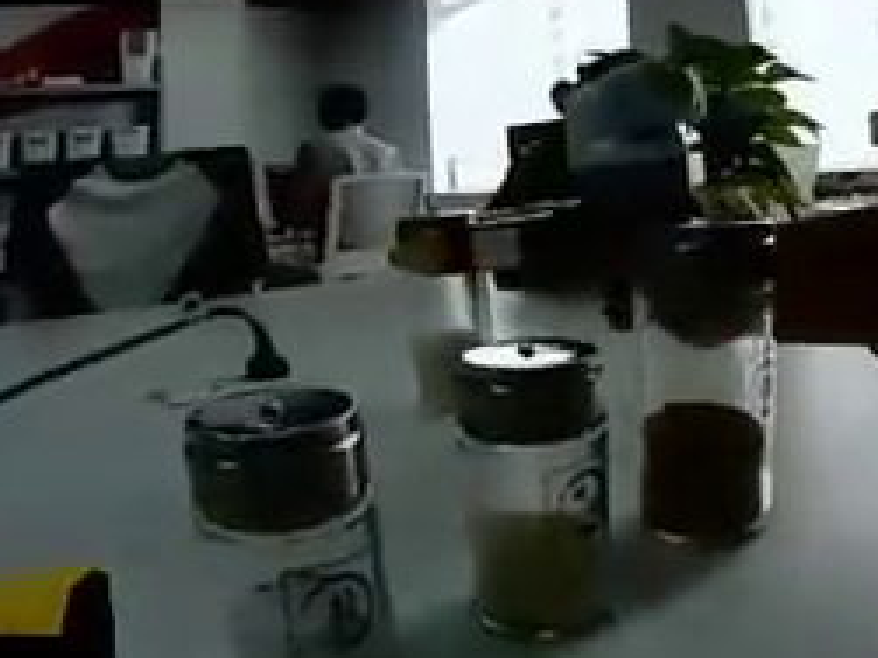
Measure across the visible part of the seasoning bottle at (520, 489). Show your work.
Real size ≈ 4.1 cm
Edge pixels: (468, 491), (608, 488)
Size in the image = sqrt((608 - 468)^2 + (491 - 488)^2) = 140 px
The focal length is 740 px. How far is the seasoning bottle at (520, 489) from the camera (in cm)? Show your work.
Distance = focal length * real size / size in the image = 740 * 4.1 / 140 = 21.7 cm
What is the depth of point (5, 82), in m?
3.965
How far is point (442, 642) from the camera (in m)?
0.205
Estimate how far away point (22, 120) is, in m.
3.984
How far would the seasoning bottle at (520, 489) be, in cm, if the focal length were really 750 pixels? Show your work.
Distance = focal length * real size / size in the image = 750 * 4.1 / 140 = 22.0 cm
